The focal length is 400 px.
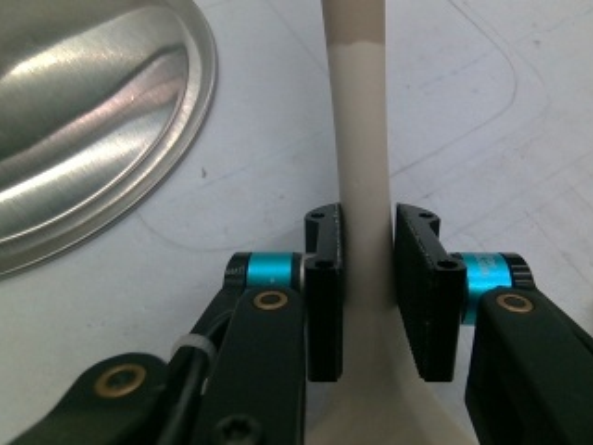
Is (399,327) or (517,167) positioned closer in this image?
(399,327)

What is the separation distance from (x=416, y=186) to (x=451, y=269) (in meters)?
0.059

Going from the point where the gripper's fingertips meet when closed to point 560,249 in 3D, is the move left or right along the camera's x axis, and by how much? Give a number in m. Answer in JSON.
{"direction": "right", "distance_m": 0.059}

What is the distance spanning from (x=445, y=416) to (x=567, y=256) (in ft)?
0.206

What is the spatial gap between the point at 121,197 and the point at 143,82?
4.1 cm

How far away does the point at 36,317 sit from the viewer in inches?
4.18

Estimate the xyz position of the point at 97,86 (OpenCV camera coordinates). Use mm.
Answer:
(-62, -43, 130)

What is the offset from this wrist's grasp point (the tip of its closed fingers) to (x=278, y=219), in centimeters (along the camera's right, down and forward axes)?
(-2.4, -0.8, 0.5)

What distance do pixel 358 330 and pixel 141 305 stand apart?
0.185ft

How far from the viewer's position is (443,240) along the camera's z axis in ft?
0.374

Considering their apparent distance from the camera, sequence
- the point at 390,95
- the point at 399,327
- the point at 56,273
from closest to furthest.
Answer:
1. the point at 399,327
2. the point at 56,273
3. the point at 390,95

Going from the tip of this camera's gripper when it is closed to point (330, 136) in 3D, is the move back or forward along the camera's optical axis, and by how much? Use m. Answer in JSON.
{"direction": "forward", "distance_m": 0.019}

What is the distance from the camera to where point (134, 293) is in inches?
4.27

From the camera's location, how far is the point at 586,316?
103mm

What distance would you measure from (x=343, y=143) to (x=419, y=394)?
2.32 inches

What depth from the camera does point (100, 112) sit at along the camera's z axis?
0.128m

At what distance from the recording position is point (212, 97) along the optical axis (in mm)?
139

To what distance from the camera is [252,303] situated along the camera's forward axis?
6.3 centimetres

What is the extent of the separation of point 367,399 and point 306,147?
0.078m

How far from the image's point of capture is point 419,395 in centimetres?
8.5

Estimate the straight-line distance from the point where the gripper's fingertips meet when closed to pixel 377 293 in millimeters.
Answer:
22

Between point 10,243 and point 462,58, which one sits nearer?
point 10,243

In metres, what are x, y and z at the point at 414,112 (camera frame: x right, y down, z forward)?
(0.041, -0.038, 0.136)

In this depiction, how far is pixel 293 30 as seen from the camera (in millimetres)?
154

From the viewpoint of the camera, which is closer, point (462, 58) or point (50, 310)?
point (50, 310)

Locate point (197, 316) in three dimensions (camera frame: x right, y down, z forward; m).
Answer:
(-0.025, 0.024, 0.106)

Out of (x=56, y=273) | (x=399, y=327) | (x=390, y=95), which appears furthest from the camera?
(x=390, y=95)
